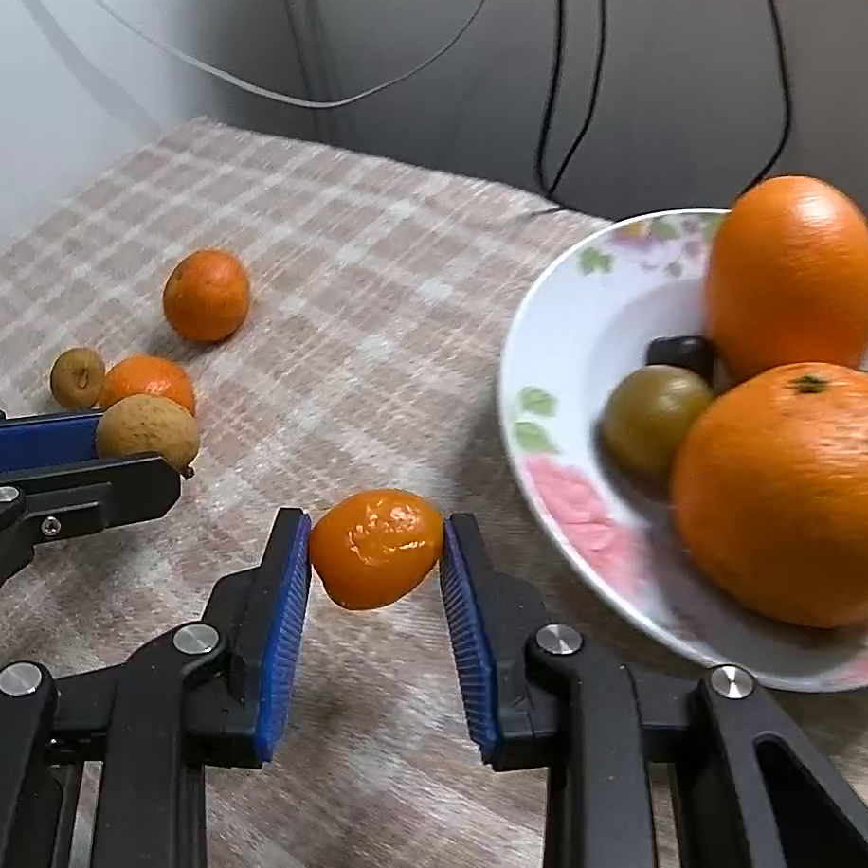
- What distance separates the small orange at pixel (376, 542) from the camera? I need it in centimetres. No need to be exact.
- approximately 11 centimetres
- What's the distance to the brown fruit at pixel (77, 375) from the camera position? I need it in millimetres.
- approximately 223 millimetres
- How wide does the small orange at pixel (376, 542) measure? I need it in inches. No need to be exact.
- approximately 1 inch
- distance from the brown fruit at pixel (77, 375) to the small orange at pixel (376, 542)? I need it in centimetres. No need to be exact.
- approximately 17 centimetres
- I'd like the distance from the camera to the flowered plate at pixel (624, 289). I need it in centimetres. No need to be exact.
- approximately 19 centimetres
